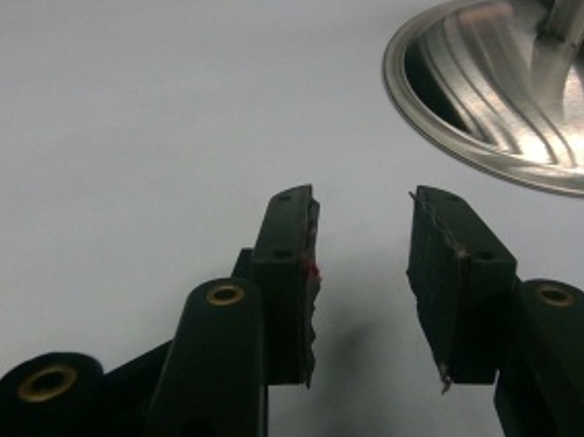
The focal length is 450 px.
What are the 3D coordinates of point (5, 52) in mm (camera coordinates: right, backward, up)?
(-143, -230, 83)

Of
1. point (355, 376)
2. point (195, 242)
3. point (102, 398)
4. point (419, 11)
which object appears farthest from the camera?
point (419, 11)

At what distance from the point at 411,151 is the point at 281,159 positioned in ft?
0.160

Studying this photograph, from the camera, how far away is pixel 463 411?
0.107 m

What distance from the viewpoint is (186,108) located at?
0.192 m

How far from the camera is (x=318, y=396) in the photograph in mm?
112

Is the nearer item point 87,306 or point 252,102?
point 87,306

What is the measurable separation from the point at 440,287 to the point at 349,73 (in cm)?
14.4

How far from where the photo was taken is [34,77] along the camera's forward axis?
21.4cm

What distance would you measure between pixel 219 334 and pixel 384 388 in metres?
0.066

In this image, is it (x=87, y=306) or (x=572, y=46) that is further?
(x=572, y=46)

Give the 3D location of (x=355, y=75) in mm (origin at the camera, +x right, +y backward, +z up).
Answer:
(29, -199, 65)

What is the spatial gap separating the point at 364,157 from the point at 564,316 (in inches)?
4.33

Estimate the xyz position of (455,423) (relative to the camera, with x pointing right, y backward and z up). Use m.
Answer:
(0.039, -0.105, -0.049)

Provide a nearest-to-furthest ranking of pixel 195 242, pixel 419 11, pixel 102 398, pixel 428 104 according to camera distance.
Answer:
pixel 102 398 → pixel 195 242 → pixel 428 104 → pixel 419 11

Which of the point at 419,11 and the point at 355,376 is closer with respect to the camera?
the point at 355,376

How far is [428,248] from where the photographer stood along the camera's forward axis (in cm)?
8.5

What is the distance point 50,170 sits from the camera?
173mm

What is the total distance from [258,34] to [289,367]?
195 millimetres

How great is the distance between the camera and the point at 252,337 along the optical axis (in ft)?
0.200

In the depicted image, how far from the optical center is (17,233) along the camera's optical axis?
0.154 m

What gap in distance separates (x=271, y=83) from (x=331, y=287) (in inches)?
4.22

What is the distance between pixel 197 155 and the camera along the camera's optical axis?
0.566 feet
